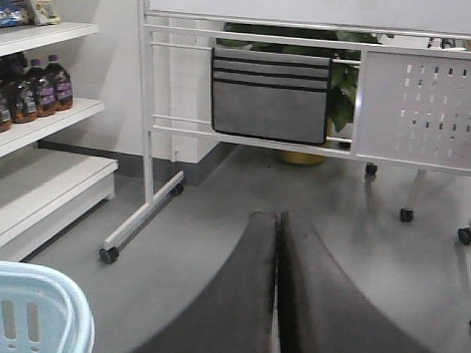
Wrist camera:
Which way, and how far, should the hand shift sideways to be centered on the basket at [47, 308]? Don't use digits.

Left by six inches

How far into the scene is the basket at [47, 308], counting from the camera? Don't use digits.

Thirteen inches

